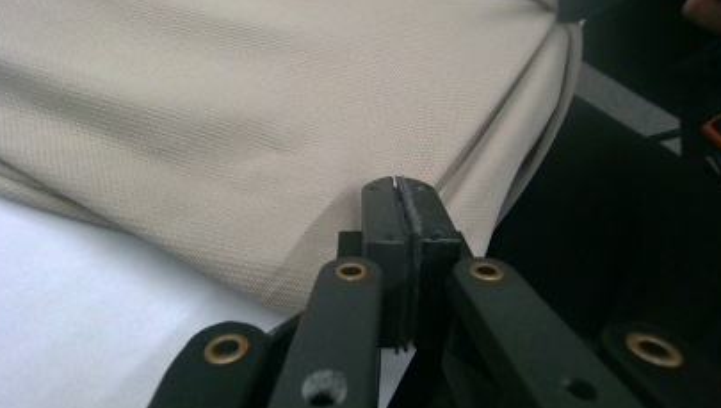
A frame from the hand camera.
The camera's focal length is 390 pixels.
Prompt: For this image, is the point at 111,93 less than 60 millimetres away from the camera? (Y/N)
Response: N

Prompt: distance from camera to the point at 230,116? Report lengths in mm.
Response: about 104 millimetres

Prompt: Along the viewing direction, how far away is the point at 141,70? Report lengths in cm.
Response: about 10.4 centimetres

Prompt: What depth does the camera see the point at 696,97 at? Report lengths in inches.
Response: about 29.0 inches

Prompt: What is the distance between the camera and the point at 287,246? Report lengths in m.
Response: about 0.092 metres

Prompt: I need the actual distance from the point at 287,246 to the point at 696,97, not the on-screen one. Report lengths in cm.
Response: about 94.0 centimetres

